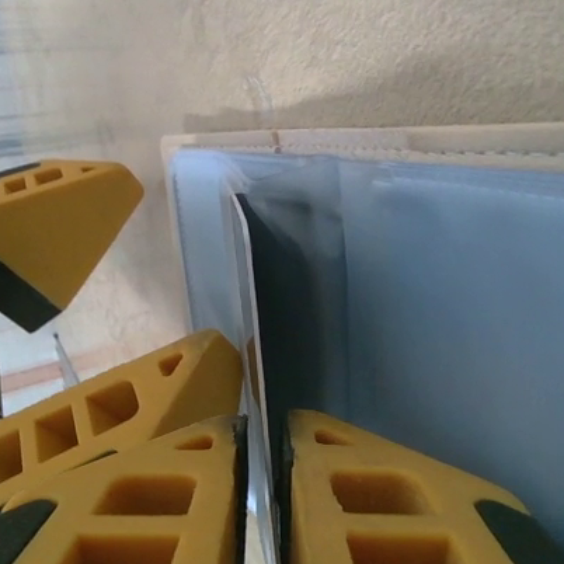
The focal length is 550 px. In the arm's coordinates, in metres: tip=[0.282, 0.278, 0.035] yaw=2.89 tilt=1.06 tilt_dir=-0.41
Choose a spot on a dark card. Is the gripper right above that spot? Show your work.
Dark card: at (286, 285)
Going straight down, the gripper lands at: (340, 409)
Error right in the picture ≈ -0.013 m
Error up in the picture ≈ 0.020 m
Picture right, in the arm's axes = (cos(yaw), sin(yaw)) = (cos(2.89), sin(2.89)) = (-0.969, 0.249)
Picture up, in the arm's axes = (-sin(yaw), cos(yaw)) = (-0.249, -0.969)
Move = error right × picture right + error up × picture up = -0.013 × (-0.969, 0.249) + 0.020 × (-0.249, -0.969) = (0.008, -0.023) m
Target = tip + move = (0.282, 0.278) + (0.008, -0.023) = (0.290, 0.255) m
Distance to move = √(0.008² + (-0.023)²) = 0.024 m
Lined up (within 0.02 m)? 0.024 ≥ 0.02, so no
